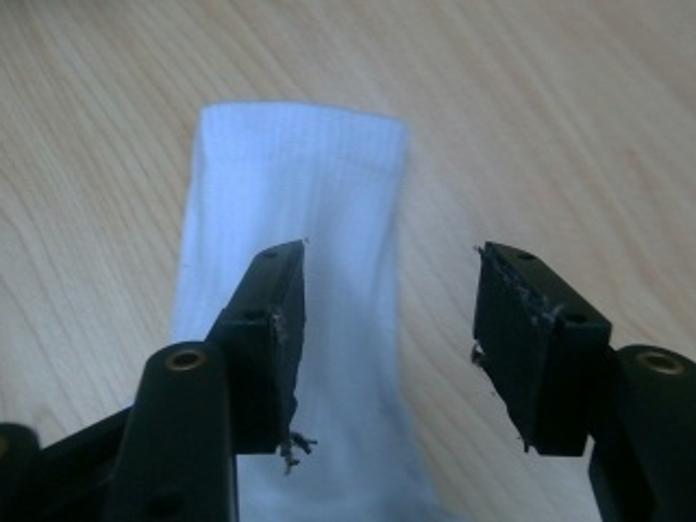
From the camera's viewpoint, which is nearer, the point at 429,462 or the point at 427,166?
the point at 429,462

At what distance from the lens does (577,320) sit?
7.1cm

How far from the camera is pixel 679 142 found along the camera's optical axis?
192 millimetres

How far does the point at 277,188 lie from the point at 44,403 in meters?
0.098

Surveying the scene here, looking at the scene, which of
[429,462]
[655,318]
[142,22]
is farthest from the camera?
[142,22]

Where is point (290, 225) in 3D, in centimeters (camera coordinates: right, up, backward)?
(-2.0, 1.2, -16.2)

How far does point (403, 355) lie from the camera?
6.02 inches

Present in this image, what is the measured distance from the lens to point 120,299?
0.490ft

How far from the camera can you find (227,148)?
0.170 metres

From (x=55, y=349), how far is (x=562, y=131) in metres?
0.197

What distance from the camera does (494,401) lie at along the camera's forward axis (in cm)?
15.1

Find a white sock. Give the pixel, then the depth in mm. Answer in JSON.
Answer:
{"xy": [349, 259], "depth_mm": 160}

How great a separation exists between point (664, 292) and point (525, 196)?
0.060 m

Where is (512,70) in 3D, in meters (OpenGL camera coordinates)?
(0.068, 0.079, -0.196)

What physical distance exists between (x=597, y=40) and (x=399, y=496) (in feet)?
0.667

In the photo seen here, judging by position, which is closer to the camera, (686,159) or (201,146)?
(201,146)

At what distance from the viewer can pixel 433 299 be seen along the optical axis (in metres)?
0.160

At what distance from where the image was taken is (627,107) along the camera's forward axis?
196 mm
